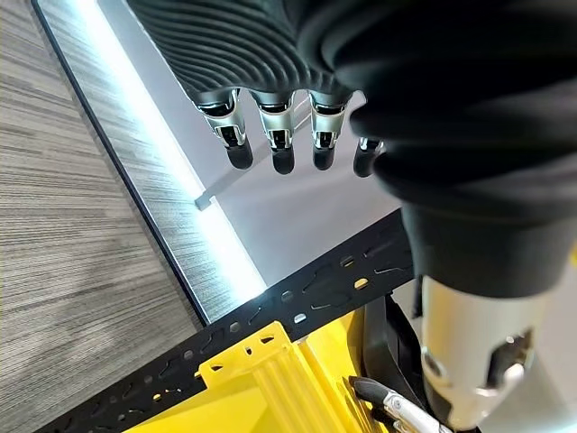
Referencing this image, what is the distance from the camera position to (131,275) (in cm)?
82.6

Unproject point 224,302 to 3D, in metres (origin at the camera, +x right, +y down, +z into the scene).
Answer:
(-0.267, 0.264, 1.072)

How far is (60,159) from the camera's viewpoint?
0.844 meters

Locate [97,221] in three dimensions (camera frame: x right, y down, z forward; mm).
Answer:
(-578, -36, 833)

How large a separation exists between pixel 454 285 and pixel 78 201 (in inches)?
39.69

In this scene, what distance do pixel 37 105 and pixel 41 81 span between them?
138 mm

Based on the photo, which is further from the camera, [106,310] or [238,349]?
[106,310]

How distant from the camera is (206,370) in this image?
0.231 m

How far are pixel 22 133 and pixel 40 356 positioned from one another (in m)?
0.627

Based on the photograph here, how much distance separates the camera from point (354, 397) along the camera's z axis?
0.229 m

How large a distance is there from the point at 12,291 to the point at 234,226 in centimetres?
78.6

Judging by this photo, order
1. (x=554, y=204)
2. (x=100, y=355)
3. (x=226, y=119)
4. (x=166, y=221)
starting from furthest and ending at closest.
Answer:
(x=166, y=221)
(x=100, y=355)
(x=226, y=119)
(x=554, y=204)

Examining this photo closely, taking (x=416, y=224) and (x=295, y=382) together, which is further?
(x=295, y=382)

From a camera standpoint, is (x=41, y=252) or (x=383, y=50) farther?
(x=41, y=252)

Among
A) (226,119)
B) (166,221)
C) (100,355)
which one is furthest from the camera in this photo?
(166,221)

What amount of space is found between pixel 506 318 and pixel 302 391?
0.176 meters

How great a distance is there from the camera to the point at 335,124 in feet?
0.528

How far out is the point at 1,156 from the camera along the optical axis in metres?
0.705

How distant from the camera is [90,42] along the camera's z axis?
125.0cm

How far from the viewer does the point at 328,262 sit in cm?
21.4

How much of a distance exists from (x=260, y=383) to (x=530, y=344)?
0.615 ft

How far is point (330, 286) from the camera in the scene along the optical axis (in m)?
0.209

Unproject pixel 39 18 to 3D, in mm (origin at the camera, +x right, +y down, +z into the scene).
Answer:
(-1002, -848, 1083)
